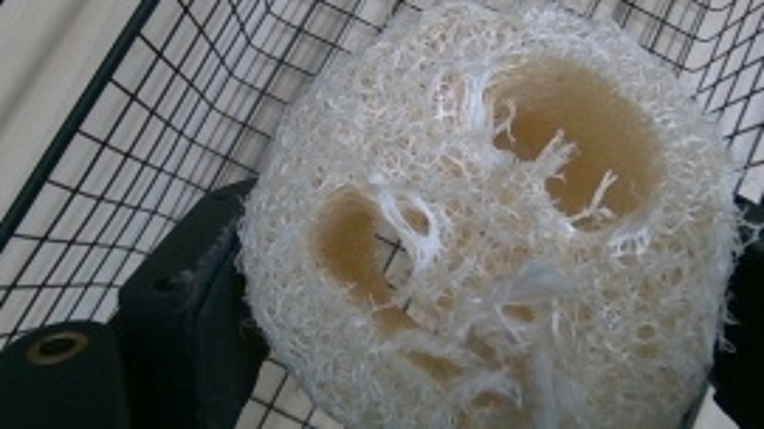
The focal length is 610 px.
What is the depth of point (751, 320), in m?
0.08
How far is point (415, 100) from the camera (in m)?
0.07
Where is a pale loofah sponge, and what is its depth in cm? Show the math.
Position in the image: (500, 142)
Opposite edges: (284, 127), (712, 349)
Apparent span = sqrt((712 - 284)**2 + (349 - 127)**2) = 482 px
Physical span ~ 5.5 cm
Depth = focal length * physical span / apparent span = 610 * 5.5 / 482 = 7.0 cm
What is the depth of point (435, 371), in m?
0.06
